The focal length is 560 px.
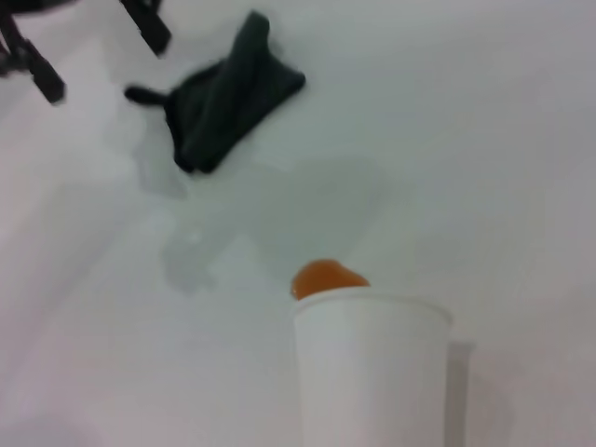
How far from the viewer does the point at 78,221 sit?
1.272 ft

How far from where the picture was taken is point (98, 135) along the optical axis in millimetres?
436

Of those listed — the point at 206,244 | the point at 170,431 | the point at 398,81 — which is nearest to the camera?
the point at 170,431

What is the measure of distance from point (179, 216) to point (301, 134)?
0.101m

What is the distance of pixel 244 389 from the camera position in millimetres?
297

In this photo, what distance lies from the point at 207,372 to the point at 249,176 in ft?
0.447

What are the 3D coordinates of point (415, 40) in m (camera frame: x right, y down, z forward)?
(0.084, -0.140, 0.429)

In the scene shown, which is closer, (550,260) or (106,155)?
(550,260)

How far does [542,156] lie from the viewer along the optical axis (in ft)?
1.138

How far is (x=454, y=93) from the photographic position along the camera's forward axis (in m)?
0.390

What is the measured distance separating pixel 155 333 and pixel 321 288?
0.099 meters

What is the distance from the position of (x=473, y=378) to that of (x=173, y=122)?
275 millimetres

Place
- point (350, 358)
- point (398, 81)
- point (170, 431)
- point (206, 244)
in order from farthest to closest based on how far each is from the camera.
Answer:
point (398, 81), point (206, 244), point (170, 431), point (350, 358)

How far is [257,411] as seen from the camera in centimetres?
29.0

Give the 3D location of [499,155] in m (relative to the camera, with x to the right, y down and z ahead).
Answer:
(0.121, -0.044, 0.353)

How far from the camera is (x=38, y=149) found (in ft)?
1.439

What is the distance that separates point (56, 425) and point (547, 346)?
0.258 meters

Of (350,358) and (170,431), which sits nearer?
(350,358)

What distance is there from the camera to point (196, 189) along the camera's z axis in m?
0.385

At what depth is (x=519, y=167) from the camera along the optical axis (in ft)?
1.133

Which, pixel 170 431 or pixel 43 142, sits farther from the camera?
pixel 43 142

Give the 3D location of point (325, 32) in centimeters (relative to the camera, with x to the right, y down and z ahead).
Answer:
(1.7, -15.5, 45.5)

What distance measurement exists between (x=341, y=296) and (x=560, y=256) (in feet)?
0.458
